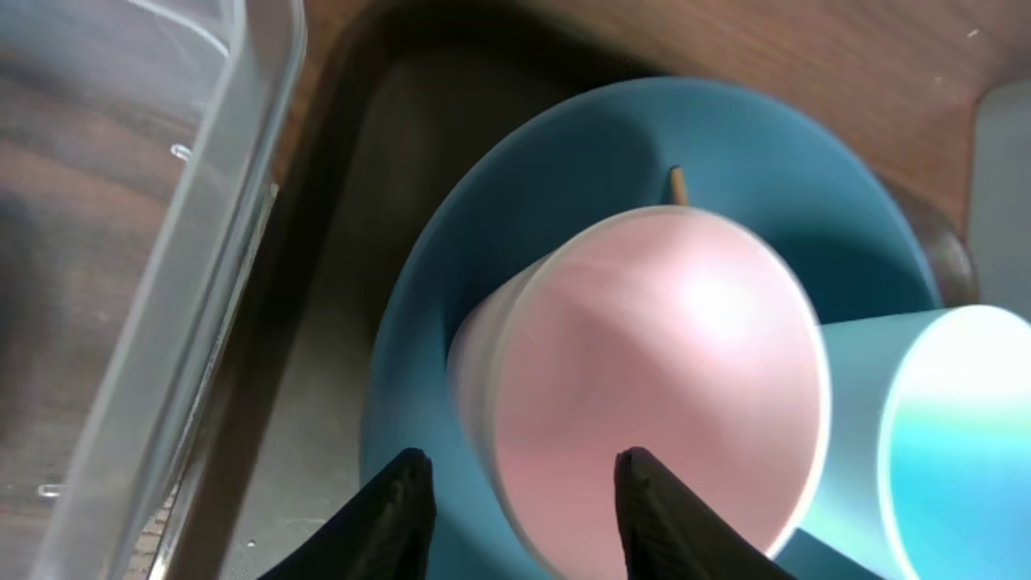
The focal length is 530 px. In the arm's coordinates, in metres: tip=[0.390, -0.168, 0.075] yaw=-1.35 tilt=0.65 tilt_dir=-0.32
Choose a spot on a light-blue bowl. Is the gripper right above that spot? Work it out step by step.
Light-blue bowl: pixel (577, 168)
Going straight down, the gripper lands at: (435, 420)
Gap right in the image ≈ 0.041 m
Gap up in the image ≈ 0.079 m
Image right, in the arm's axes = (cos(yaw), sin(yaw)) = (cos(-1.35), sin(-1.35)) = (0.219, -0.976)
Image up, in the arm's axes = (-sin(yaw), cos(yaw)) = (0.976, 0.219)
Move = gap right × image right + gap up × image up = 0.041 × (0.219, -0.976) + 0.079 × (0.976, 0.219) = (0.086, -0.023) m
Goal = tip + move = (0.390, -0.168) + (0.086, -0.023) = (0.476, -0.191) m
Distance to move = √(0.086² + (-0.023)²) = 0.089 m
Lined up (within 0.02 m)? 0.089 ≥ 0.02, so no
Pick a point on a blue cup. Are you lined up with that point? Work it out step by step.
Blue cup: pixel (922, 505)
Going straight down, the gripper lands at: (435, 420)
Gap right in the image ≈ 0.135 m
Gap up in the image ≈ -0.023 m
Image right, in the arm's axes = (cos(yaw), sin(yaw)) = (cos(-1.35), sin(-1.35)) = (0.219, -0.976)
Image up, in the arm's axes = (-sin(yaw), cos(yaw)) = (0.976, 0.219)
Move = gap right × image right + gap up × image up = 0.135 × (0.219, -0.976) + (-0.023) × (0.976, 0.219) = (0.007, -0.137) m
Goal = tip + move = (0.390, -0.168) + (0.007, -0.137) = (0.397, -0.305) m
Distance to move = √(0.007² + (-0.137)²) = 0.137 m
Lined up (within 0.02 m)? 0.137 ≥ 0.02, so no
